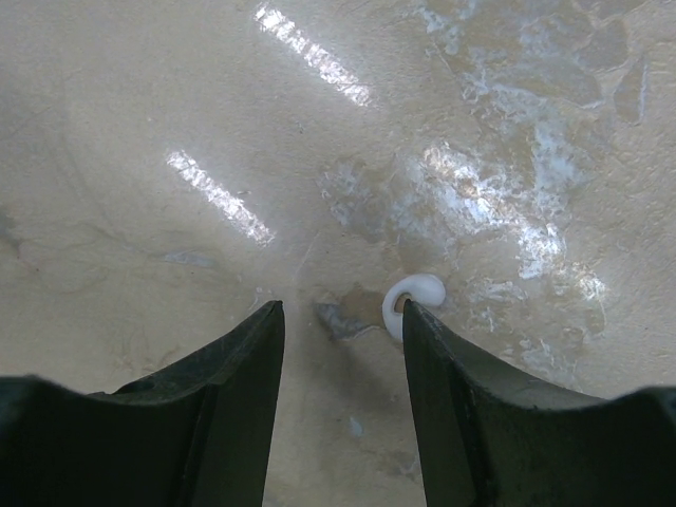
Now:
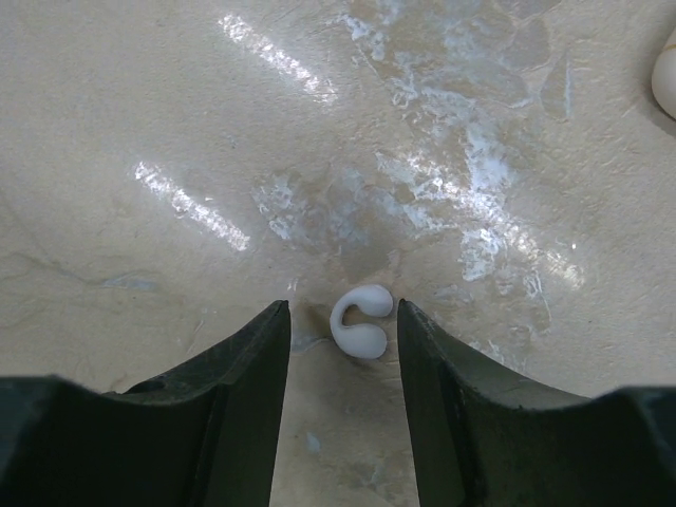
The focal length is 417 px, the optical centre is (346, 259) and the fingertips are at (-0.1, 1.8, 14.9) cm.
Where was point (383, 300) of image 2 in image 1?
[436, 292]
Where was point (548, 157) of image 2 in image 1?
[617, 160]
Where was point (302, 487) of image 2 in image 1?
[341, 470]
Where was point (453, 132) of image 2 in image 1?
[521, 130]
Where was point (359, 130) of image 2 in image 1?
[427, 122]
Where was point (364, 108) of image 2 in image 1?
[434, 101]
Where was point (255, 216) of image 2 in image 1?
[317, 200]
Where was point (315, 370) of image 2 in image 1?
[363, 356]
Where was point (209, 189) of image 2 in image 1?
[274, 172]
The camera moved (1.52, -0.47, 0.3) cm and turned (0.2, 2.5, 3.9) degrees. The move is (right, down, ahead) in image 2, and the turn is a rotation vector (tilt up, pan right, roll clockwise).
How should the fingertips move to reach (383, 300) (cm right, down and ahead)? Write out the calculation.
Same point in image 1: (436, 292)
Lens distortion: small
With the camera's turn undone = (436, 292) rotated by (-0.2, -2.5, -3.9) degrees = (419, 288)
Shift in x = 419 − 383 = 36 px
Pixels from centre = 419 − 346 = 73 px
Depth = (focal length × move right − pixels from centre × move ahead) ÷ shift = (417 × 1.52 − 73 × 0.3) ÷ 36 = (633.84 − 21.9) ÷ 36 = 611.94 ÷ 36 = 17.0 cm
Right of the camera = (x − centre x) × depth ÷ focal length = (383 − 346) × 17.0 ÷ 417 = 1.5 cm
Down from the camera = (y − centre y) × depth ÷ focal length = (300 − 259) × 17.0 ÷ 417 = 1.7 cm
Offset = (right, down, depth) − fingertips = (1.5, 1.7, 17.0) − (-0.1, 1.8, 14.9) = (1.6, -0.1, 2.1) cm
Between the fingers? maybe
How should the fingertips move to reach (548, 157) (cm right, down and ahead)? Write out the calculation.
Same point in image 1: (617, 160)
Lens distortion: small
With the camera's turn undone = (617, 160) rotated by (-0.2, -2.5, -3.9) degrees = (585, 147)
Shift in x = 585 − 548 = 37 px
Pixels from centre = 585 − 346 = 239 px
Depth = (focal length × move right − pixels from centre × move ahead) ÷ shift = (417 × 1.52 − 239 × 0.3) ÷ 37 = (633.84 − 71.7) ÷ 37 = 562.14 ÷ 37 = 15.2 cm
Right of the camera ≈ 7.5 cm
Down from the camera ≈ -3.8 cm
Offset = (right, down, depth) − fingertips = (7.5, -3.8, 15.2) − (-0.1, 1.8, 14.9) = (7.6, -5.6, 0.3) cm
Between the fingers? no
